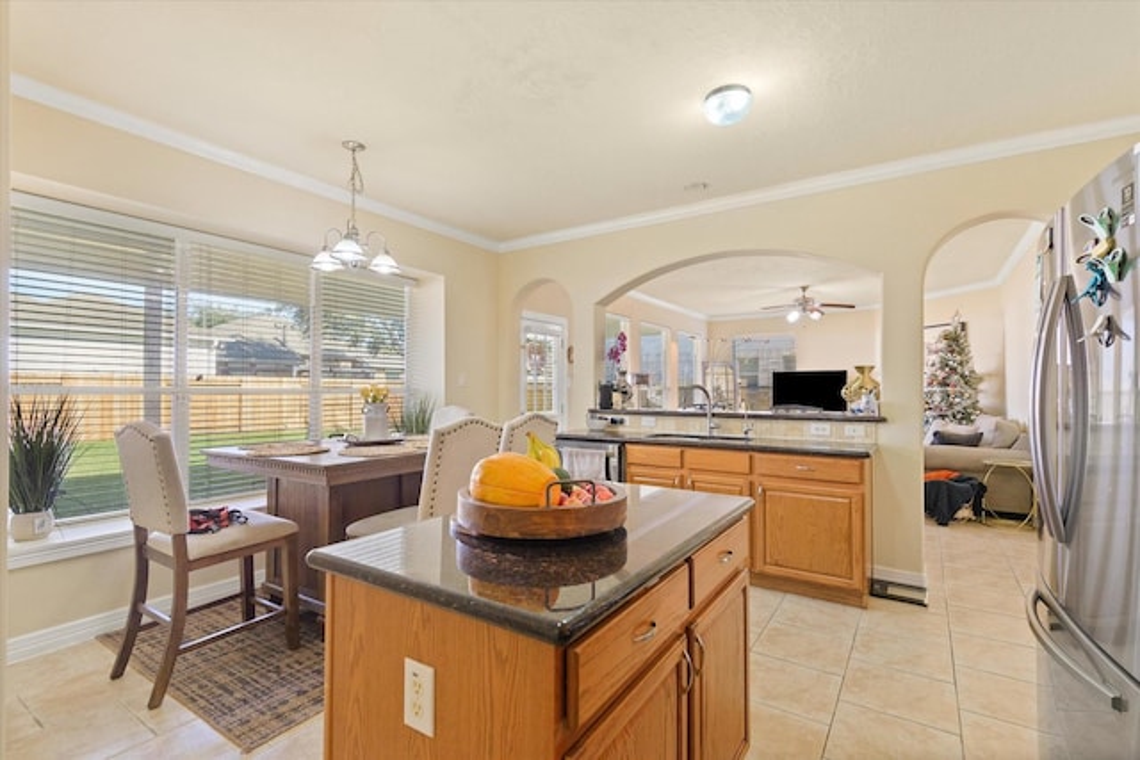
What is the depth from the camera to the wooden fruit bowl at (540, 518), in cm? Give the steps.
Edges: (454, 518), (627, 508)
Actual size parallel to the image plane: about 36.6 cm
Size in pixels = sqrt((627 - 454)^2 + (518 - 508)^2) = 173 px
Focal length: about 540 px
Depth = focal length * actual size / size in pixels = 540 * 36.6 / 173 = 114.2 cm
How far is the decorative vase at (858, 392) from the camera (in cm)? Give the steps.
Edges: (861, 365), (861, 413)
Actual size parallel to the image plane: about 31.3 cm
Size in pixels = 413 - 365 = 48 px
Depth = focal length * actual size / size in pixels = 540 * 31.3 / 48 = 352.1 cm
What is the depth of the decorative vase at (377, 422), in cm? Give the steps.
Edges: (376, 402), (376, 441)
Actual size parallel to the image plane: about 23.2 cm
Size in pixels = 441 - 402 = 39 px
Depth = focal length * actual size / size in pixels = 540 * 23.2 / 39 = 321.2 cm
